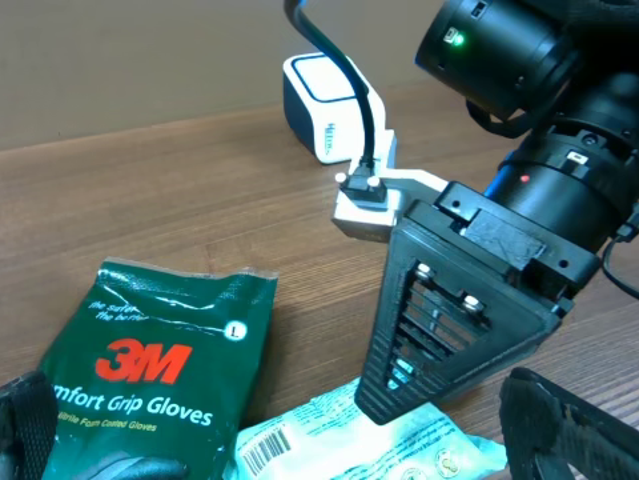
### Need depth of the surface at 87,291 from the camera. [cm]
Looks like 32.1 centimeters.

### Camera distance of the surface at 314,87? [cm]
It's about 47.8 centimeters away.

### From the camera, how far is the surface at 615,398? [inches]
I'd estimate 10.8 inches.

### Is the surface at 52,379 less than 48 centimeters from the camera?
yes

